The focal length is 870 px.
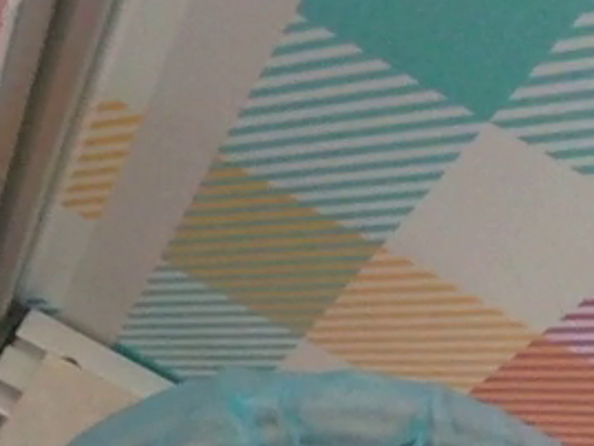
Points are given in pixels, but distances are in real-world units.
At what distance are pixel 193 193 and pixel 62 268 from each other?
0.11 metres

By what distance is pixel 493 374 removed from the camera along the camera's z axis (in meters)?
0.45

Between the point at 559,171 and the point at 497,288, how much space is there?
7.4cm

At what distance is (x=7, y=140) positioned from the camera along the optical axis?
380mm

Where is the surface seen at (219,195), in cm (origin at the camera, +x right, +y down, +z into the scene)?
(-3.7, -1.3, 41.4)

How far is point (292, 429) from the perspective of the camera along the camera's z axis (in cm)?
18.7

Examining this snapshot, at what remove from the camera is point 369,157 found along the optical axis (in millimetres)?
374

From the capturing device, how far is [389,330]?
44.5cm

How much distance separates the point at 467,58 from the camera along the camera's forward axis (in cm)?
33.1

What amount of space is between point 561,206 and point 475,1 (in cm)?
10.0

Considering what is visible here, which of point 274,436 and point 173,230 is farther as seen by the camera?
point 173,230

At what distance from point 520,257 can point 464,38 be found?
111 millimetres

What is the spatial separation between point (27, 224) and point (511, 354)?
0.818 ft

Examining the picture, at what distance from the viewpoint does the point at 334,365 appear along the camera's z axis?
18.74 inches

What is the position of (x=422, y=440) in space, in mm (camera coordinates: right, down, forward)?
(29, 50, 202)

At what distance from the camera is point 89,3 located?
32.3 cm

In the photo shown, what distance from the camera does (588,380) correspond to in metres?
0.43

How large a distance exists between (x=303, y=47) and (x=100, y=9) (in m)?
0.08

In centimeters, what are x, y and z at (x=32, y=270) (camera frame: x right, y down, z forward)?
(-15.2, 2.7, 48.9)
